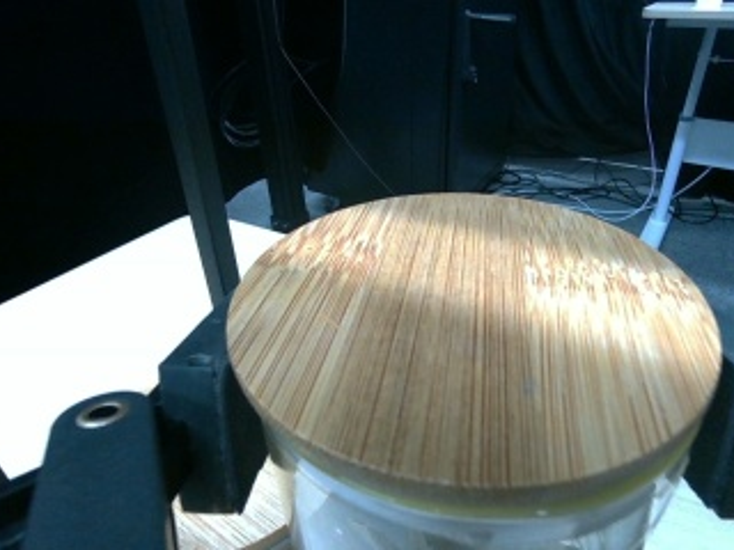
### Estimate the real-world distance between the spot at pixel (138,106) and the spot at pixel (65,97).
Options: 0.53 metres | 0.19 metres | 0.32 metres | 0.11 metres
0.19 metres

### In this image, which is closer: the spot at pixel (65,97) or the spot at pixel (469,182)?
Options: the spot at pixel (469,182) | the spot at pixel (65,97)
the spot at pixel (65,97)

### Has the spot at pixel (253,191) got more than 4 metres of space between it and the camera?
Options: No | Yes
No

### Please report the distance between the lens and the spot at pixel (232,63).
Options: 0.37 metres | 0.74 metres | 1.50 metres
1.50 metres

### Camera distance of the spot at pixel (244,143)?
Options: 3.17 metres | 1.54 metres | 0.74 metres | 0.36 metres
1.54 metres

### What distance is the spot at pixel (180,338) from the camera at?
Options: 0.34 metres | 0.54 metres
0.34 metres

